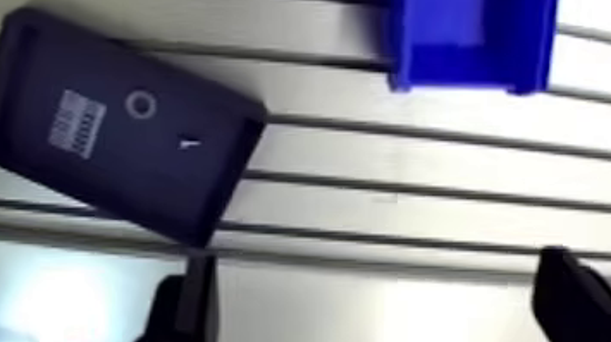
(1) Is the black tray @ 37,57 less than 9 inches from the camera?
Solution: no
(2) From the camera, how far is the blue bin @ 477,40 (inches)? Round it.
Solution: ~19 inches
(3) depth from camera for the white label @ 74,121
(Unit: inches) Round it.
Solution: ~20 inches
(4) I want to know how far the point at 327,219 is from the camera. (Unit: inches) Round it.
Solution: ~21 inches
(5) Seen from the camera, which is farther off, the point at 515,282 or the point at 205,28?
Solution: the point at 515,282
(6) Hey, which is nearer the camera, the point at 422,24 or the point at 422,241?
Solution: the point at 422,24
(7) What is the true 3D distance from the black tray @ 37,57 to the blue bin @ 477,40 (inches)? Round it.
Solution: ~13 inches
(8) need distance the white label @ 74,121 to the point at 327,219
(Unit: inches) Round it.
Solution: ~9 inches
